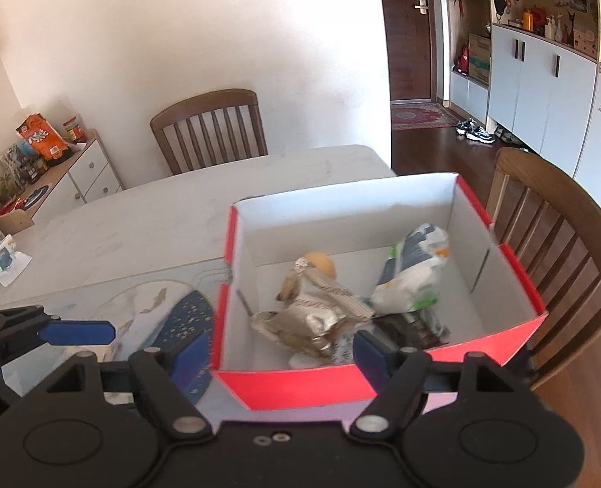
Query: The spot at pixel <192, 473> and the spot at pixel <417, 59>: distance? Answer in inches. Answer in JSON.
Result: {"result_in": 127.5}
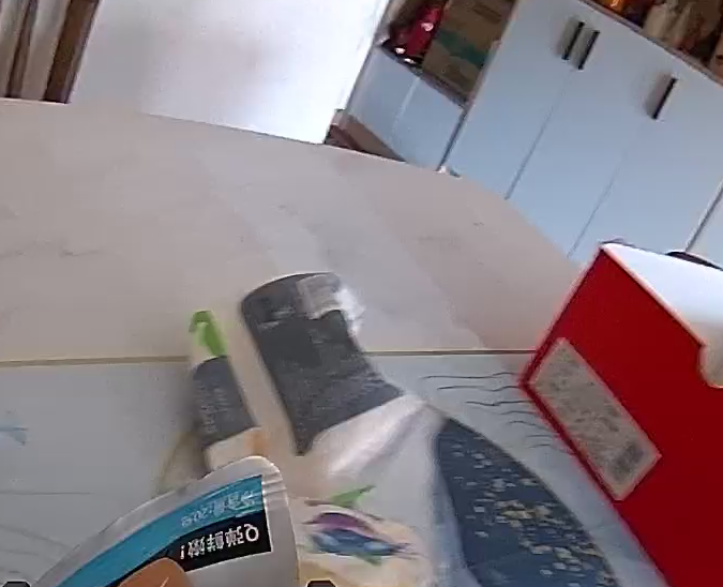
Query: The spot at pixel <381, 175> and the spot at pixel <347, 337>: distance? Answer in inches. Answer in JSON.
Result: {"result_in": 17.0}
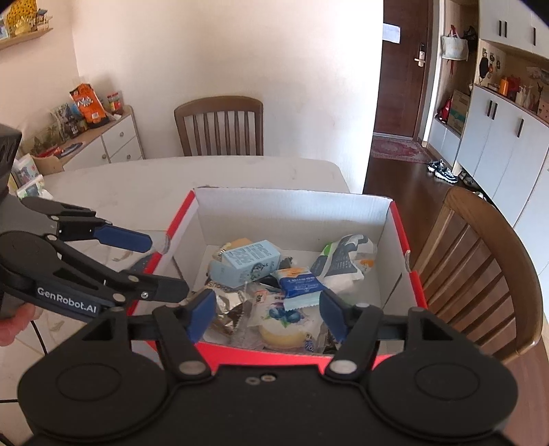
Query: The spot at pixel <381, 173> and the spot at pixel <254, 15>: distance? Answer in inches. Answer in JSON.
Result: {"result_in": 65.3}
